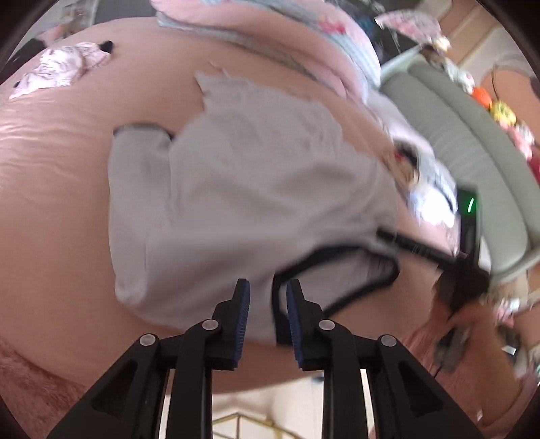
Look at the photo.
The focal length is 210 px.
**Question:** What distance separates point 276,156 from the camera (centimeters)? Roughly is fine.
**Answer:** 25 cm

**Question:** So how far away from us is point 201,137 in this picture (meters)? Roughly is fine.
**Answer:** 0.22 m

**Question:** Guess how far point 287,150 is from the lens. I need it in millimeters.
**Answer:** 268 mm

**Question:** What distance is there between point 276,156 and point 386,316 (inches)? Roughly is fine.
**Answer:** 10 in

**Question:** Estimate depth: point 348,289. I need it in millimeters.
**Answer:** 199 mm

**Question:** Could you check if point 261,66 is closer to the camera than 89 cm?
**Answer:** yep

